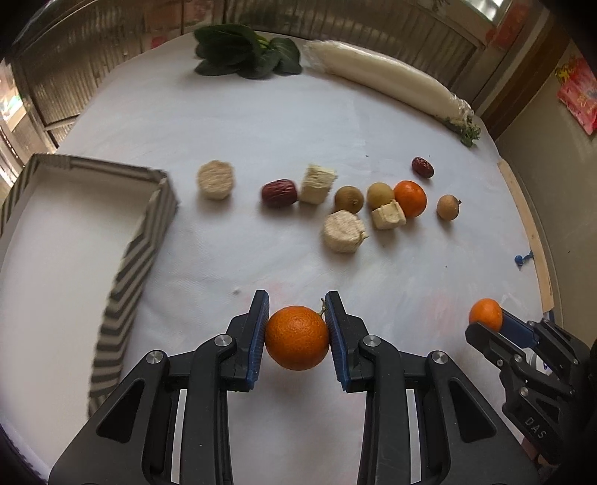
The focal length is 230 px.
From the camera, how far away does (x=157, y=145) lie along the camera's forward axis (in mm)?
179

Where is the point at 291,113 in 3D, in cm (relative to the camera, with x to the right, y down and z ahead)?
(-0.4, -14.5, 22.7)

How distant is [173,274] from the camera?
13.8 cm

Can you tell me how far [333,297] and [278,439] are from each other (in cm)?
10.2

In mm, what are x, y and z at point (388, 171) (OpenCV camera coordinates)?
(97, -75, 217)

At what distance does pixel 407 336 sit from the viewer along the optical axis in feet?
0.49

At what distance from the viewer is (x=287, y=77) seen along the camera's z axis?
0.868 feet

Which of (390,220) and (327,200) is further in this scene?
(327,200)

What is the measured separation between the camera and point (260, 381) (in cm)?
12.2

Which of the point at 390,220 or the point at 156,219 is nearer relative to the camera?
the point at 156,219

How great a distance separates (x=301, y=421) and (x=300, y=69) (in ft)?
1.35

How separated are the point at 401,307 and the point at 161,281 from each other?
0.17 m

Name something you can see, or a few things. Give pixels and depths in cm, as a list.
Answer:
- bench (261,123): 21.1 cm
- red date (279,192): 16.2 cm
- striped box (112,310): 9.1 cm

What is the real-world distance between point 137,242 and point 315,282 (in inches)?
4.61

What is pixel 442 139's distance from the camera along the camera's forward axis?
28.5 centimetres

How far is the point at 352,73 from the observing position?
0.28m

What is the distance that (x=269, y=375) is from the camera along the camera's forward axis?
125 mm
